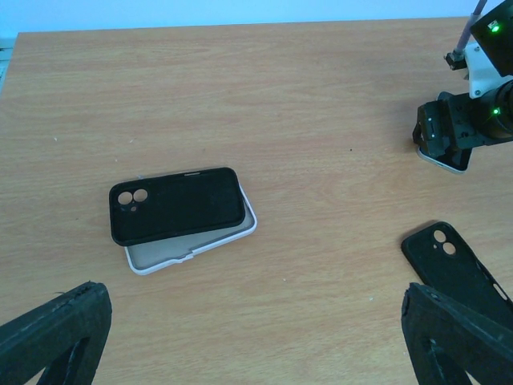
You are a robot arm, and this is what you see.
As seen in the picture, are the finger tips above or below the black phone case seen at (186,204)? Below.
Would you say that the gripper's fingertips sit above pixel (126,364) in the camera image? Yes.
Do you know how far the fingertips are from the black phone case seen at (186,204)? ~28.8 centimeters.
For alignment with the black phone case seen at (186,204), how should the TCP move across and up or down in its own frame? Left by 8.5 centimeters and down by 10.5 centimeters.
